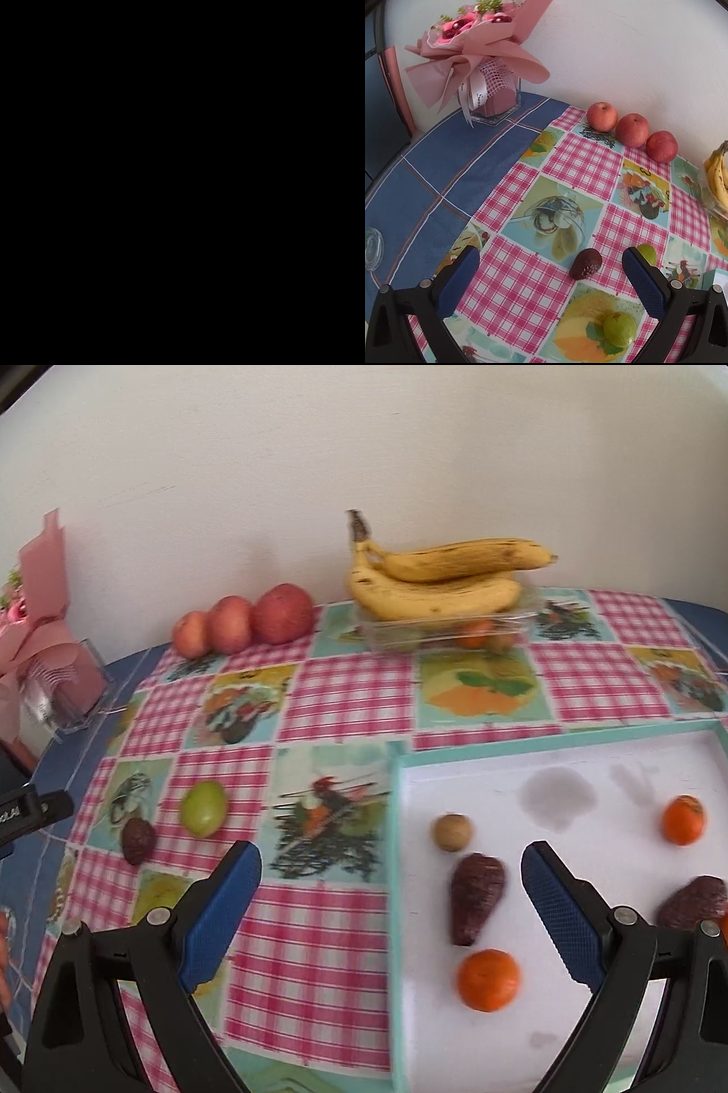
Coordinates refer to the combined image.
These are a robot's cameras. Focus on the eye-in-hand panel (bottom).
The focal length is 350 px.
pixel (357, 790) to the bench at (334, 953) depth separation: 7.6 cm
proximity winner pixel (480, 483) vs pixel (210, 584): Pixel (480, 483)
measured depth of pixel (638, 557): 32.2 cm
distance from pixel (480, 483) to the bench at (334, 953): 48.5 cm
